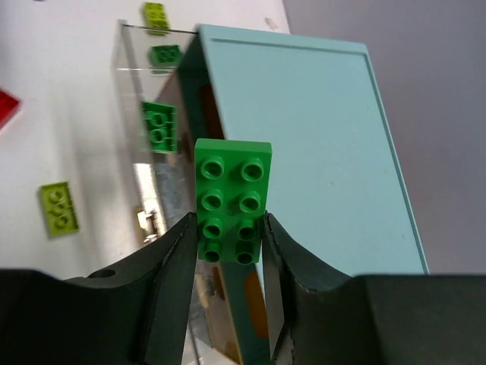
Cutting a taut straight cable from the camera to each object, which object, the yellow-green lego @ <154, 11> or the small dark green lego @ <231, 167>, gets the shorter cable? The small dark green lego.
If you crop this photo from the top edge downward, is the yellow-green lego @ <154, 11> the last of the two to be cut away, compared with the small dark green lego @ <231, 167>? No.
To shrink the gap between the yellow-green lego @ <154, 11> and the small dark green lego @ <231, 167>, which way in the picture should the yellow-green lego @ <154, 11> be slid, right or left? Right.
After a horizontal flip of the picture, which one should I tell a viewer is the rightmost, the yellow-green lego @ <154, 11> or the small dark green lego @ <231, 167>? The yellow-green lego.
